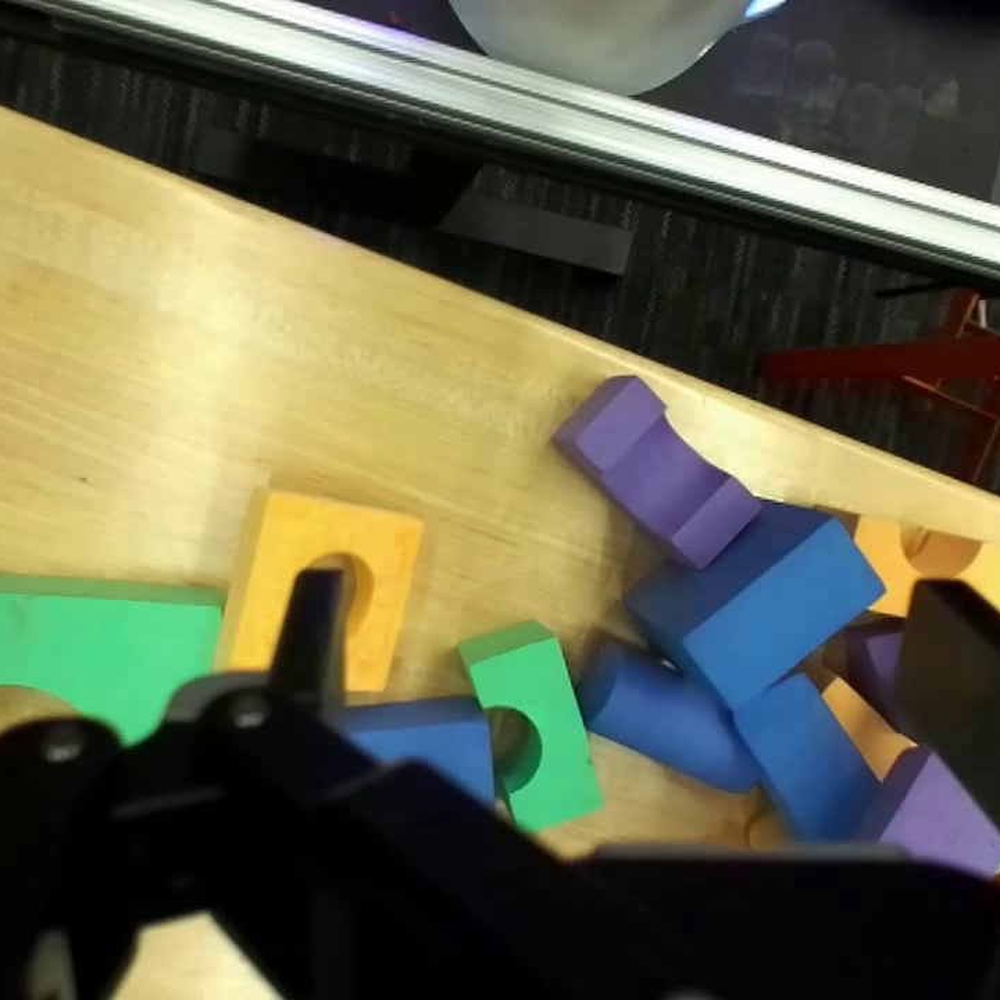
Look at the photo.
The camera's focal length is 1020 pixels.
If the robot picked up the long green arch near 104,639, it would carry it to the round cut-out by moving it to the right in the frame.
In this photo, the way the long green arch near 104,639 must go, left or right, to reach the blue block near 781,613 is right.
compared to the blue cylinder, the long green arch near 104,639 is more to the left in this shot.
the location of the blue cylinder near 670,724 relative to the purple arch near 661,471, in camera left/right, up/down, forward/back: 0.002 meters to the right, 0.104 meters down and 0.006 meters back
